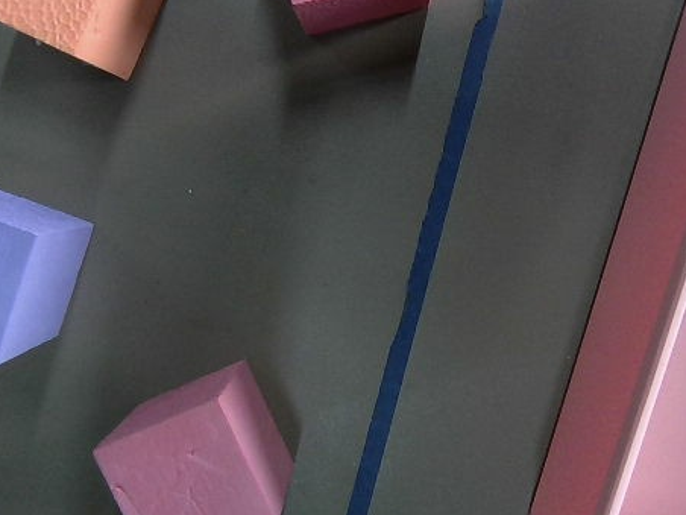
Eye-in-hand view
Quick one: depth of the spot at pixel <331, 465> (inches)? Around 14.0 inches.
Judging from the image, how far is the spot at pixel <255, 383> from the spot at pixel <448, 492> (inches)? I'd say 4.3 inches.
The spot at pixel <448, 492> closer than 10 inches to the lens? no
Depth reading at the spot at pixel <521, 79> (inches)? 13.0 inches.
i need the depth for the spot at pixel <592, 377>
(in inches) I'd estimate 12.2 inches.
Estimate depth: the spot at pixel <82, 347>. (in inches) Close to 14.0 inches.
